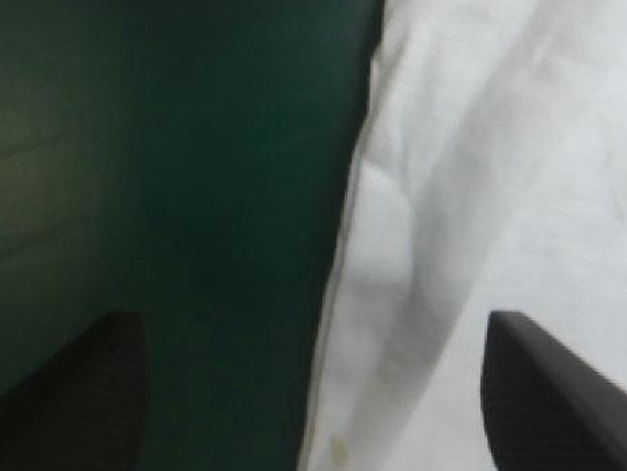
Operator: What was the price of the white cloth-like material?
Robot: The photo cannot tell.
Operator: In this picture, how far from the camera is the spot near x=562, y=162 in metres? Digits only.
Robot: 0.143
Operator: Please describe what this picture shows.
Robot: A blurry close-up shows a white, cloth-like material with a folded edge beside a dark green surface, with two dark gripper tips at the bottom.
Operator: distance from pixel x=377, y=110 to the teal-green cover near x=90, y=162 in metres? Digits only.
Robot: 0.062
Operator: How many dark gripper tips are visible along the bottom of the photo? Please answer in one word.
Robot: Two
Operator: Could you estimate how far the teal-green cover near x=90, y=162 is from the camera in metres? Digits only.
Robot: 0.141
